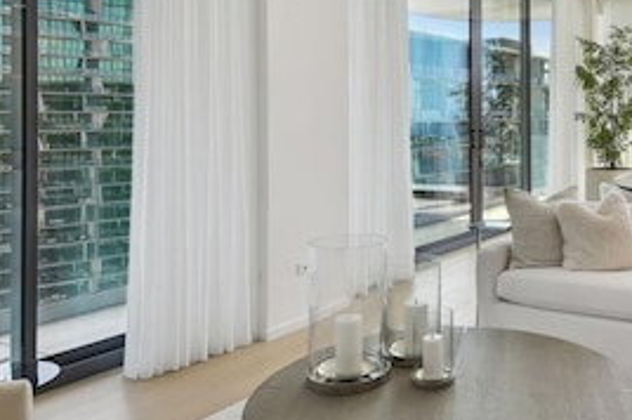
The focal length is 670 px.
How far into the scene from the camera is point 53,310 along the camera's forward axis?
3.84 m

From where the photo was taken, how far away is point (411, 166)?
537cm

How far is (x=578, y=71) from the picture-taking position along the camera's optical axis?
280 inches

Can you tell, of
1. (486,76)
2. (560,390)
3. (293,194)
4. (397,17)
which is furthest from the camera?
(486,76)

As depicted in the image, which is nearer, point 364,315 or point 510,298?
point 364,315

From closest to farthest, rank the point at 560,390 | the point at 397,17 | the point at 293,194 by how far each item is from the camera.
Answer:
1. the point at 560,390
2. the point at 293,194
3. the point at 397,17

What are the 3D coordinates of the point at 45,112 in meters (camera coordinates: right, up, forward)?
(-1.23, 0.50, 3.60)

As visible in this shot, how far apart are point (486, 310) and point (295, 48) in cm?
189

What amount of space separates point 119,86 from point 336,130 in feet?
4.23

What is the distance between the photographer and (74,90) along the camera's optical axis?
3706 millimetres

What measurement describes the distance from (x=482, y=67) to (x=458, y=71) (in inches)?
15.1

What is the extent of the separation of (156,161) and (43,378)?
107 cm

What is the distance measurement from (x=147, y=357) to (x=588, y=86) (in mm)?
5556

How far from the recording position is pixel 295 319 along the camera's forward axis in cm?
428

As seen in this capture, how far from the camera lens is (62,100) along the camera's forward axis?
366 centimetres

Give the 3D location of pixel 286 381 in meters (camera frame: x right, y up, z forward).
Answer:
(-0.07, -0.54, 2.39)

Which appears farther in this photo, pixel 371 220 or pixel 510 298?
pixel 371 220

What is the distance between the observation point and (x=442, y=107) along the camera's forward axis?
19.3ft

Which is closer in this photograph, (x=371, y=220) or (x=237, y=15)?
(x=237, y=15)

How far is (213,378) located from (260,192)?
101 cm

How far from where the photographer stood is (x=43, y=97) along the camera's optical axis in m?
3.57

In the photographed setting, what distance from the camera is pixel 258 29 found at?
156 inches

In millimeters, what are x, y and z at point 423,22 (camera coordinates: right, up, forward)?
(909, 1604, 5586)
